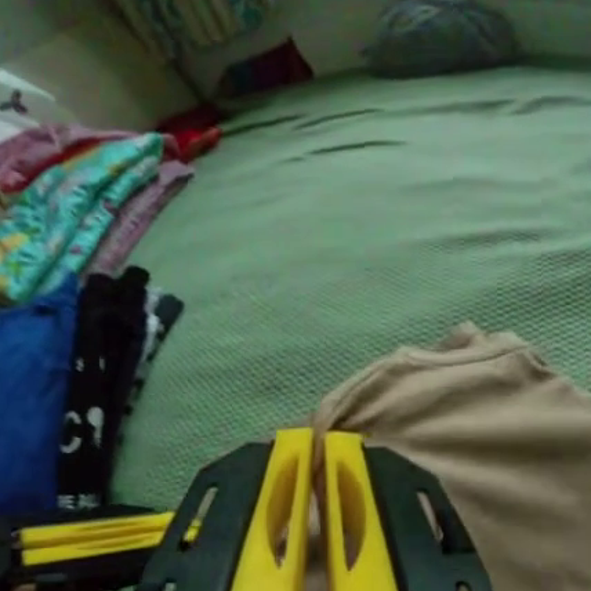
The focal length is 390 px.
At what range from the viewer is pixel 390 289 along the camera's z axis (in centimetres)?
40.4

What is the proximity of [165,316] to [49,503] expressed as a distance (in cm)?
27.6

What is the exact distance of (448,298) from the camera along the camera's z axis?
36.5cm

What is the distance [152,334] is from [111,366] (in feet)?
0.29

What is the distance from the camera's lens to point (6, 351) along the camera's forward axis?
418 millimetres

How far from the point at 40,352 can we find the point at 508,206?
22.62 inches

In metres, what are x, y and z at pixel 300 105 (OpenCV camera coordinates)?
(0.007, -0.577, 1.152)

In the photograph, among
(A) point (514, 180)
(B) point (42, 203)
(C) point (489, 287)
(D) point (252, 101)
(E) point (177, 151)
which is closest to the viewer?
(C) point (489, 287)

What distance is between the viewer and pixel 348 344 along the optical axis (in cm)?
36.7

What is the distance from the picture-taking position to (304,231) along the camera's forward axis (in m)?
0.56

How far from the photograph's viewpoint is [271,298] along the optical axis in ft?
1.53

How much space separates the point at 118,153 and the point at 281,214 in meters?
0.50

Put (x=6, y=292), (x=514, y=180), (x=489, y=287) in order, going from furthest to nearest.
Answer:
(x=6, y=292), (x=514, y=180), (x=489, y=287)

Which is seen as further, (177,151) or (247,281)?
(177,151)

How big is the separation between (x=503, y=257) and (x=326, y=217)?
259 mm

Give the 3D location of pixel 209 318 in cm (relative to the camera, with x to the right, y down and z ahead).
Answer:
(-10.9, 2.5, 49.1)

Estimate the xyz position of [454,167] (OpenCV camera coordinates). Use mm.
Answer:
(231, -207, 567)

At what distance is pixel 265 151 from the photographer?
936mm

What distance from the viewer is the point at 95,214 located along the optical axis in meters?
0.79

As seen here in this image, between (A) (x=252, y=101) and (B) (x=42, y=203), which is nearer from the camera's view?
(B) (x=42, y=203)

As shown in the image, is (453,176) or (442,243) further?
(453,176)

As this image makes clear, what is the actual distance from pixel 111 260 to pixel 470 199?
68.3 cm

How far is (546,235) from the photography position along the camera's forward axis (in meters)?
0.39
